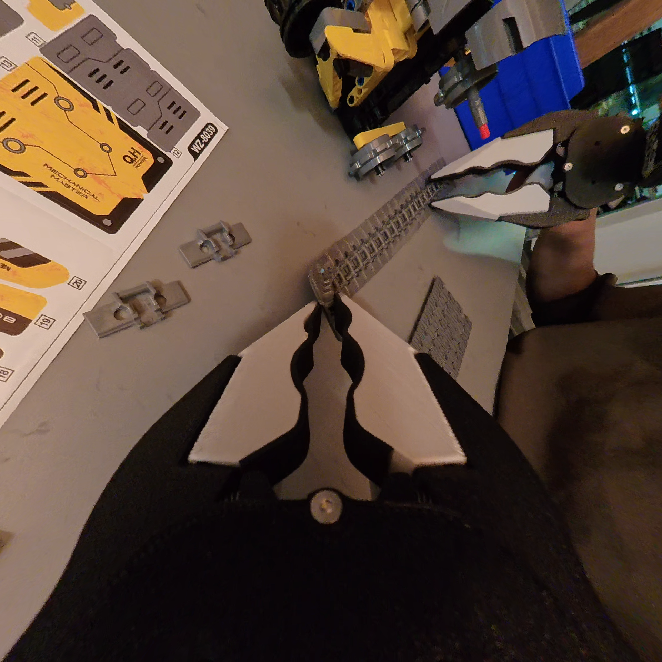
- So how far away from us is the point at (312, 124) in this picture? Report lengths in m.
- I'd say 0.204 m.
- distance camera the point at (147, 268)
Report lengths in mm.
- 128 mm or so.
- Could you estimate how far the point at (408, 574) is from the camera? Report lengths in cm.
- The camera is 4.4 cm from the point at (408, 574).
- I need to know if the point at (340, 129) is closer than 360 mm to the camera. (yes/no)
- yes
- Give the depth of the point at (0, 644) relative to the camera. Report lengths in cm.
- I'd say 9.0 cm.
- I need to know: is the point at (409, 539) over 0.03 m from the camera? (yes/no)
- yes
